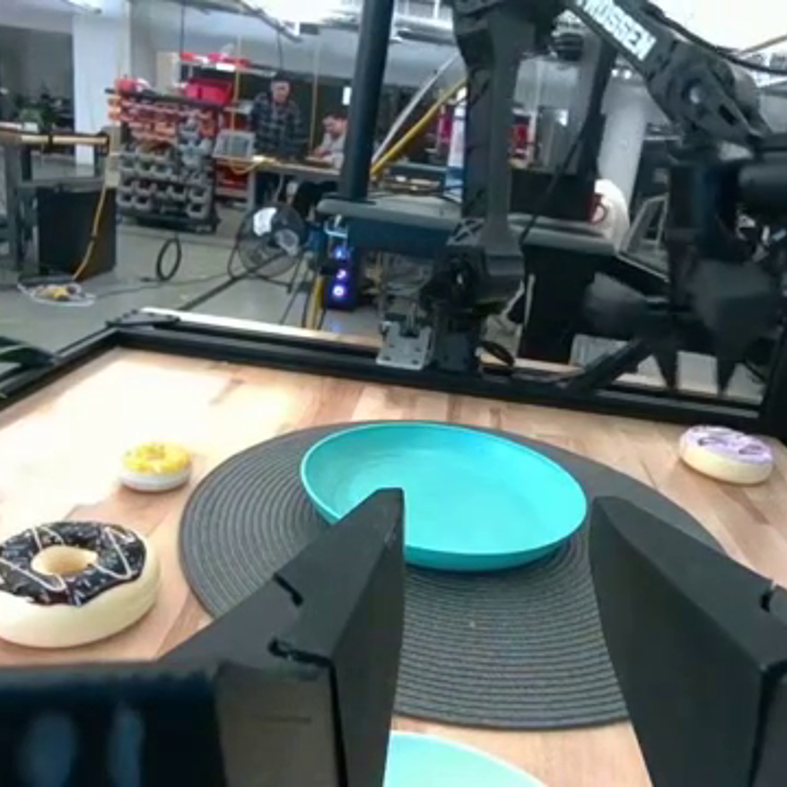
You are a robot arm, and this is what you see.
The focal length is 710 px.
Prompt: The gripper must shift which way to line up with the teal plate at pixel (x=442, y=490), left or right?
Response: left

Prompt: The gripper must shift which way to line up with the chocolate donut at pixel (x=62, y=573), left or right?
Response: left

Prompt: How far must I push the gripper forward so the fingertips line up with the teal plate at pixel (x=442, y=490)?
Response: 0.399 meters

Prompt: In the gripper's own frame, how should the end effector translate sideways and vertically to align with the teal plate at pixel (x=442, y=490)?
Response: 0.012 meters left, 0.196 meters down

